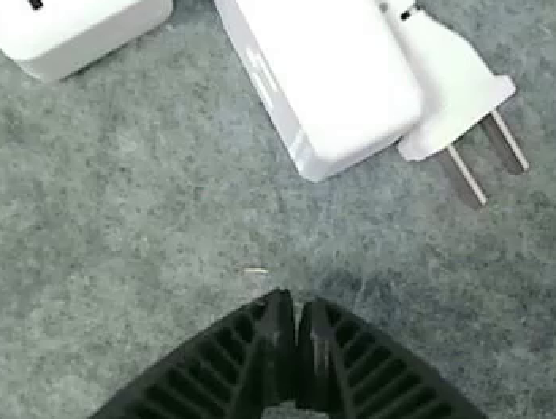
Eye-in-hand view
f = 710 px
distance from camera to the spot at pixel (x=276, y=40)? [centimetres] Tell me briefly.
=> The spot at pixel (x=276, y=40) sits about 11.6 cm away.
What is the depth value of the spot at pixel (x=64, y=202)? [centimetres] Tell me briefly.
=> Maybe 13.9 cm.
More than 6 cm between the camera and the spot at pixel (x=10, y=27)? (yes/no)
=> Yes
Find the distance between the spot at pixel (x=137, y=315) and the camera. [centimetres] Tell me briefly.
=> 13.8 cm, roughly.
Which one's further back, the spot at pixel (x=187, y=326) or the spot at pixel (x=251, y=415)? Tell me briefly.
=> The spot at pixel (x=187, y=326) is the farther one.
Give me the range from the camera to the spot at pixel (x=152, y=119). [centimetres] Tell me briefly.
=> About 14.1 cm from the camera.
